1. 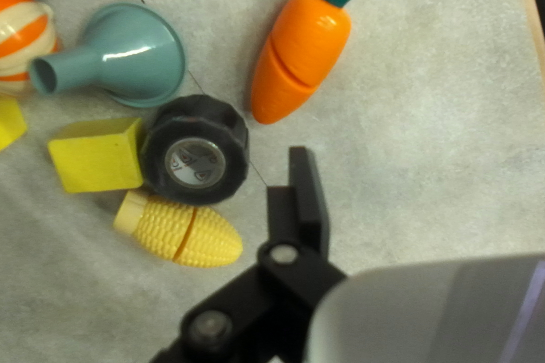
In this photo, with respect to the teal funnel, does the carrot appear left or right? right
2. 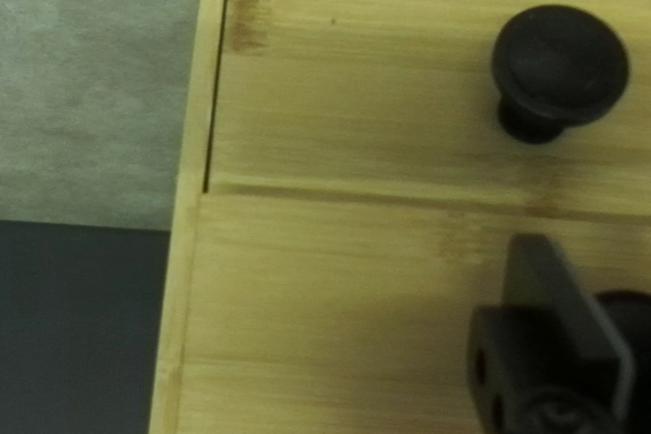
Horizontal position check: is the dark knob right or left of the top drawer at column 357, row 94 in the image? right
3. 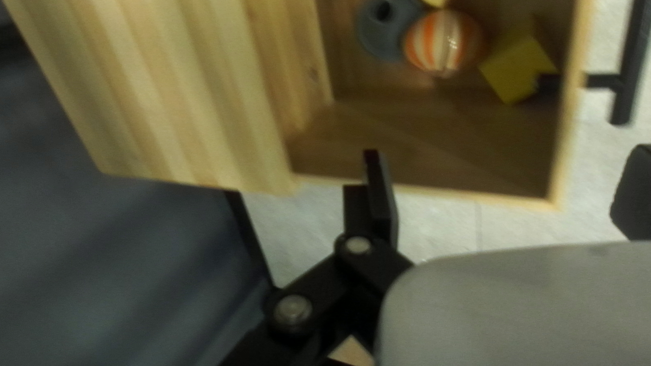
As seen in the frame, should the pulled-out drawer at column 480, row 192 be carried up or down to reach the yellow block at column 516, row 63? up
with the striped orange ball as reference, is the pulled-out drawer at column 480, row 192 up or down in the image down
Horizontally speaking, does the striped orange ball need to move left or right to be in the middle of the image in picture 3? left
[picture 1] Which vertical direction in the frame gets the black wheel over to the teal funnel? up
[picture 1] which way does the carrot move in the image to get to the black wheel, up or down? down
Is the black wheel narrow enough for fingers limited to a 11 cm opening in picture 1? yep
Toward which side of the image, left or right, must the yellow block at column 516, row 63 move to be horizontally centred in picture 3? left
